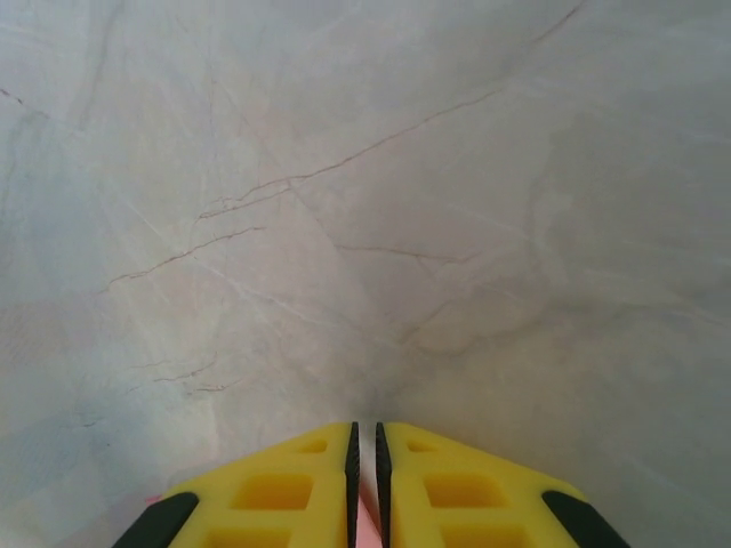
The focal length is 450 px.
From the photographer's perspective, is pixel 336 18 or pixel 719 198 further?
pixel 336 18

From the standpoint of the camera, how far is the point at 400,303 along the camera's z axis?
8.8 centimetres

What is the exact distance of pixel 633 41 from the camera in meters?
0.06

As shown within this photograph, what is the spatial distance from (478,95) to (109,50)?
3.82 inches

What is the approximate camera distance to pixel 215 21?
0.10 metres

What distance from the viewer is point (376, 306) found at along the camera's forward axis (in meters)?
0.09

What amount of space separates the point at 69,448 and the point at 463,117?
18.8cm

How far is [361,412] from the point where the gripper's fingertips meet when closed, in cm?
0.8

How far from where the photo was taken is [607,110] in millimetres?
65

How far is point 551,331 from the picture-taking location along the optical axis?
0.246 ft

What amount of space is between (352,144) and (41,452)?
19.3 centimetres

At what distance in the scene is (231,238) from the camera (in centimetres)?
10.7

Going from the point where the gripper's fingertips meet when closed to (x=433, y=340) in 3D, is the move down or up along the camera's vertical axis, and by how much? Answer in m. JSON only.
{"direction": "up", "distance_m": 0.023}

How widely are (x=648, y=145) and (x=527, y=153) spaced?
16 millimetres

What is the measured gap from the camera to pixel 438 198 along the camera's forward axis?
0.08m

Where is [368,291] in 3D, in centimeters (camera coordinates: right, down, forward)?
(0.2, 0.3, 9.1)

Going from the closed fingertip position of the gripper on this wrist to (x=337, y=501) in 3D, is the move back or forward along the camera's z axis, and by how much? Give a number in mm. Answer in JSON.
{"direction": "back", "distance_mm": 32}

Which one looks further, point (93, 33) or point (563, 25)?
point (93, 33)

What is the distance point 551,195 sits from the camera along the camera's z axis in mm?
71

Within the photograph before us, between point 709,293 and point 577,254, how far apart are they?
18 millimetres

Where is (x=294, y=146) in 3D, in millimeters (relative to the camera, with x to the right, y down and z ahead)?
(-14, -27, 93)

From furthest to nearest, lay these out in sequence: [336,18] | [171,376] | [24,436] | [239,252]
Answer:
[24,436] > [171,376] > [239,252] > [336,18]

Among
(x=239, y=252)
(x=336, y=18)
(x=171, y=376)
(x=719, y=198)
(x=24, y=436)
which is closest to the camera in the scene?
(x=719, y=198)

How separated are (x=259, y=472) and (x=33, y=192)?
5.23 inches

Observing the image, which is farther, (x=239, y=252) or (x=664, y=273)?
(x=239, y=252)

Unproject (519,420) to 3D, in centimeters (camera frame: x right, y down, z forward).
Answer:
(2.9, 2.6, 8.1)

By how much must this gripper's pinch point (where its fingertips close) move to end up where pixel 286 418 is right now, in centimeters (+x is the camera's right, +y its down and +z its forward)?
(-2.0, 0.0, 1.8)
